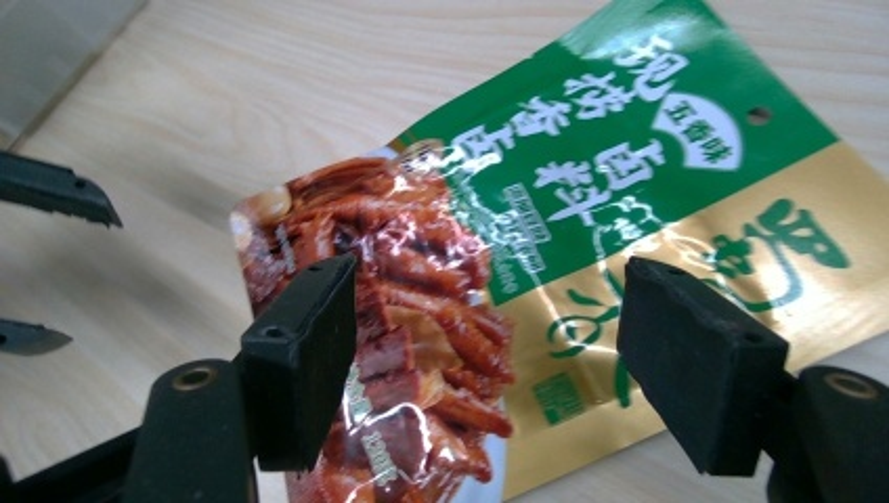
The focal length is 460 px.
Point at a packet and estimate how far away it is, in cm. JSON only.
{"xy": [609, 156], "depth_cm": 18.0}
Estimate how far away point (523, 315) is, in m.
0.162
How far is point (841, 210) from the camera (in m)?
0.151
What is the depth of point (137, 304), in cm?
22.2
